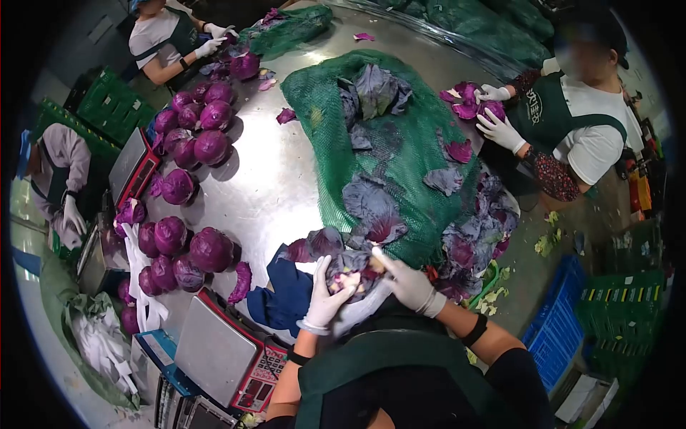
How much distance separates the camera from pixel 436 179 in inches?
22.37

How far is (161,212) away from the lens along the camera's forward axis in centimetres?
61.8

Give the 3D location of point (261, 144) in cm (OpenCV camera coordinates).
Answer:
(-26.7, -21.2, 63.7)

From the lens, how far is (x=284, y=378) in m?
0.320

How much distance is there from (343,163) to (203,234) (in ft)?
1.326

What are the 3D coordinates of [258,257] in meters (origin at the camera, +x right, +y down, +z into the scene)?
(-0.237, 0.125, 0.554)

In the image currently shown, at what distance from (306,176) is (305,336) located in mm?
412

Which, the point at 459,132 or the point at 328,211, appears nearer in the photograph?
the point at 328,211

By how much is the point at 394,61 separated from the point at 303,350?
2.825 ft

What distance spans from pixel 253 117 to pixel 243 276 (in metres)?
0.515

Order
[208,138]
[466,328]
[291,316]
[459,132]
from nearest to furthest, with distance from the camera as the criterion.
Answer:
1. [466,328]
2. [291,316]
3. [208,138]
4. [459,132]

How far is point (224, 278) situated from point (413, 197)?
1.900 feet

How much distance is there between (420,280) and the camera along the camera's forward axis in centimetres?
37.9

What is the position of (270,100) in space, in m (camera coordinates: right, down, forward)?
(-0.265, -0.393, 0.675)

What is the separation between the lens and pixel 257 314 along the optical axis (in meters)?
0.489

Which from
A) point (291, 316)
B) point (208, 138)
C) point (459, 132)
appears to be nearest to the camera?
point (291, 316)

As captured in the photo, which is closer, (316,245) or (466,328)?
(466,328)

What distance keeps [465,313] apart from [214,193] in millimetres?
735

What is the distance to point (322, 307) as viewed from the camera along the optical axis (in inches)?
15.75

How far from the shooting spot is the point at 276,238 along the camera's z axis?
1.849 feet

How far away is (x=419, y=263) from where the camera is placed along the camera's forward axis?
1.769ft

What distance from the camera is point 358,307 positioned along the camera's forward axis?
1.708 ft

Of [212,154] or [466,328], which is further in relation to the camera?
[212,154]
